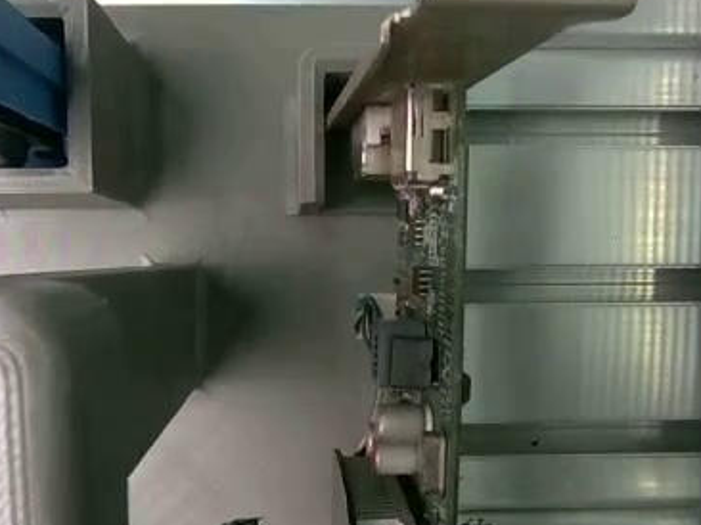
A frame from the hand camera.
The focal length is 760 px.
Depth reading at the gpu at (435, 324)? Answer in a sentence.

The camera is separated from the gpu at (435, 324) by 117 mm.

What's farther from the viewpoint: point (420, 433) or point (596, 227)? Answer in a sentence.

Of the two, point (420, 433) and point (596, 227), the farther is point (596, 227).

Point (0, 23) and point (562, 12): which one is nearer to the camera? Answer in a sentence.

Comparing point (0, 23) with point (562, 12), the nearer to the camera is point (562, 12).

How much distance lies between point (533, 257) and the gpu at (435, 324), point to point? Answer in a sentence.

The Euclidean distance from point (533, 257) to the gpu at (435, 324) measures 84 mm.

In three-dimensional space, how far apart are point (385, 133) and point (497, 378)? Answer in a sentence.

The segment joining point (385, 133) and point (497, 378) has a length of 93 mm.

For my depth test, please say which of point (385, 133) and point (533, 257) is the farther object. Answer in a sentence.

Looking at point (385, 133) and point (533, 257), the one further back is point (533, 257).

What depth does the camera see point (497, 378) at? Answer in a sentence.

From the viewpoint of this photo, point (497, 378) is 194 mm away.

